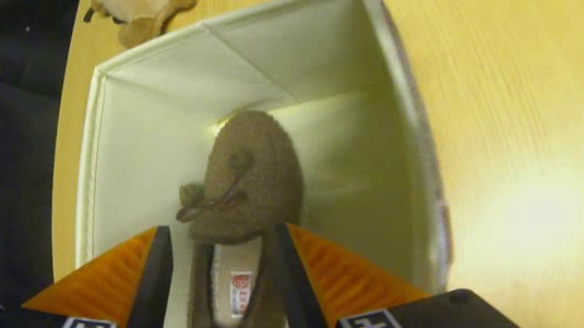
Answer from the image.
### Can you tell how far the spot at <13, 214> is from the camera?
651 millimetres.

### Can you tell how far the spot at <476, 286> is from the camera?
268 millimetres.

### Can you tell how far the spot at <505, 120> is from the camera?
271 millimetres.

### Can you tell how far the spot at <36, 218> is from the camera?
696 millimetres.

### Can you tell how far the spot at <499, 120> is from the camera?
273 millimetres.

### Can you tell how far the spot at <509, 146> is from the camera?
269 millimetres.

